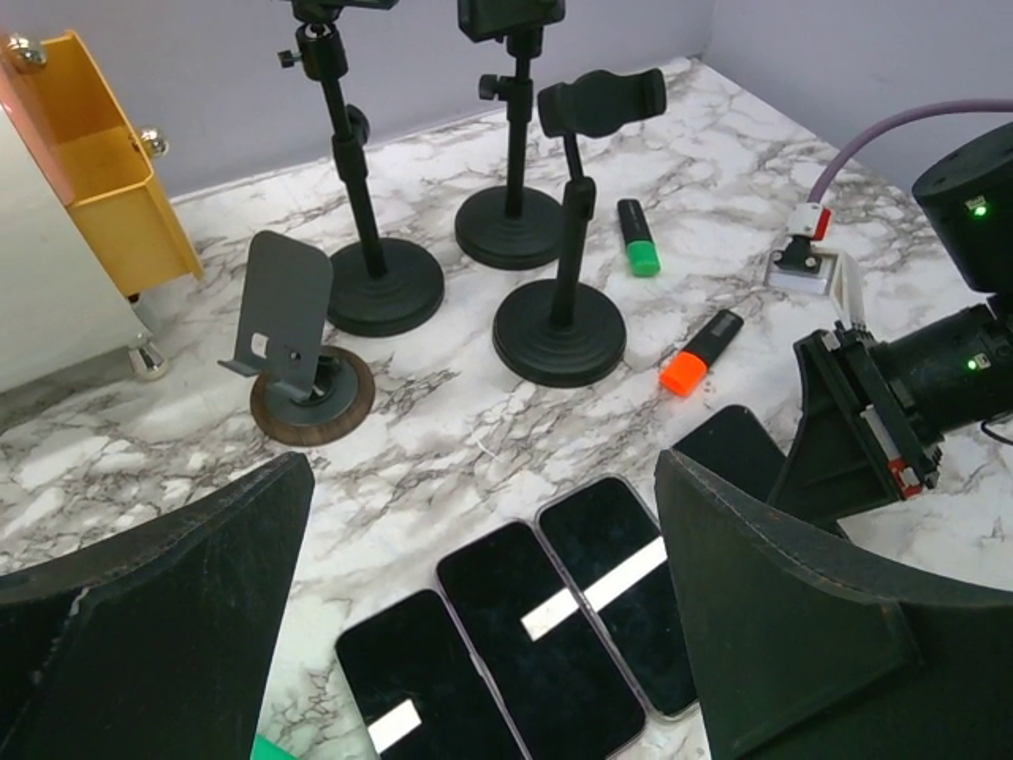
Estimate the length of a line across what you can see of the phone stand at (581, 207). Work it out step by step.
Real size ≈ 22.7 cm
Endpoints: (551, 384), (604, 72)
Apparent size = √((604 − 551)² + (384 − 72)²) = 316 px
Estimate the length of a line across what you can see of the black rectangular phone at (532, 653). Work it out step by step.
Real size ≈ 6.6 cm
Endpoints: (492, 677), (588, 622)
Apparent size = √((588 − 492)² + (677 − 622)²) = 111 px
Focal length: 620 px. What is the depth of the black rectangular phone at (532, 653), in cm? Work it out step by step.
Distance from the camera = focal length × real size / apparent size = 620 × 6.6 / 111 = 36.9 cm
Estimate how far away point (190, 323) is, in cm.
52.1
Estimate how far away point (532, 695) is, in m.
0.35
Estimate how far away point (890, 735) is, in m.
0.06
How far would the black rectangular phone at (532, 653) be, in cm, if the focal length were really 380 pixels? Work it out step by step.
Distance from the camera = focal length × real size / apparent size = 380 × 6.6 / 111 = 22.6 cm
